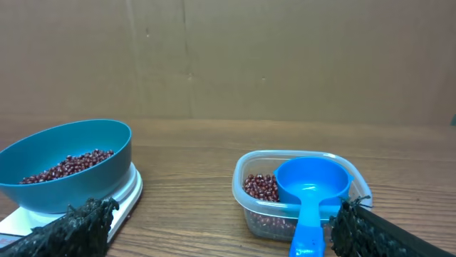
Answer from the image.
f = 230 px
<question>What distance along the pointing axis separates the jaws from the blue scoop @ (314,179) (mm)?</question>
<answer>Estimated 194 mm.</answer>
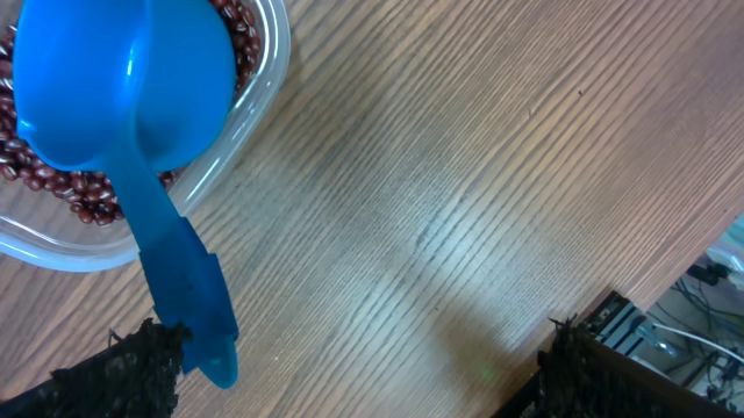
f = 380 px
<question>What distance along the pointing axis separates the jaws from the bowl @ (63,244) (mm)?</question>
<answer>Estimated 71 mm.</answer>
